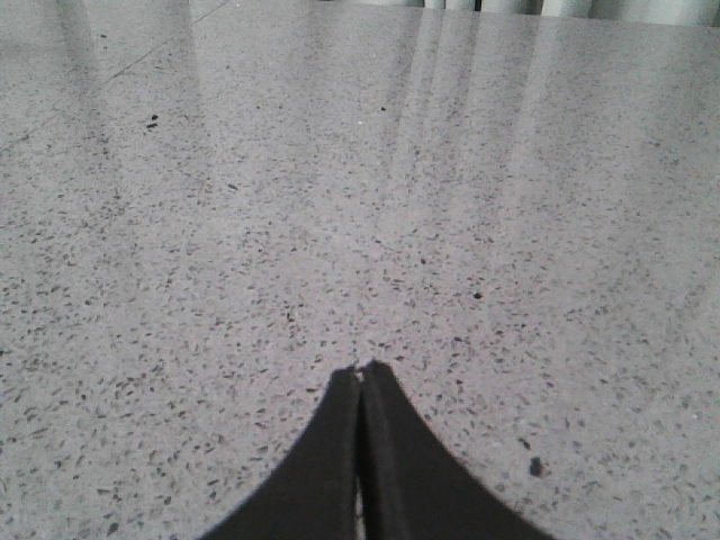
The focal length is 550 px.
Looking at this photo, what's the depth of the spot at (356,246) (cm)? Number only.
22.7
Which object lies further away from the lens, the spot at (309,230) or the spot at (474,359)?
spot at (309,230)
I need to know: is the spot at (214,467) over 8 cm from the camera?
yes
What's the distance to the spot at (257,403) from the camera position (cm)? Number only.
16.3
